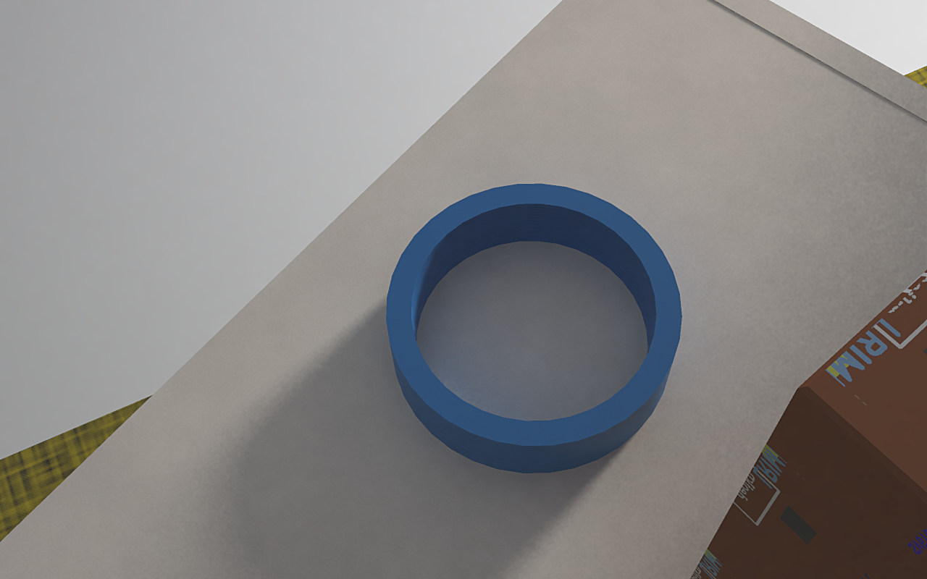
What's the z-distance of the spot at [691, 519] from the camera? (Unit: cm) No need to be exact.
approximately 35 centimeters
For this image, determine the depth of the spot at [358, 173]. (Unit: cm) No need to be exact.
approximately 167 centimeters
Measure how far the spot at [895, 320] and the spot at [219, 340] are from each other. (Unit: cm) No need to be exact.
approximately 27 centimeters
Which is the more distant of the spot at [895, 320] and the spot at [904, 193]?
the spot at [904, 193]
Is the spot at [219, 340] farther from the camera than the spot at [27, 484]? (yes/no)
no
From where this photo was taken, how far away is the spot at [659, 148]? (Unit: cm) No need to be exact.
approximately 41 centimeters
Report the point-to-point distance between the spot at [27, 484] and the spot at [659, 148]. (Unit: cm) No need to be exact.
approximately 48 centimeters
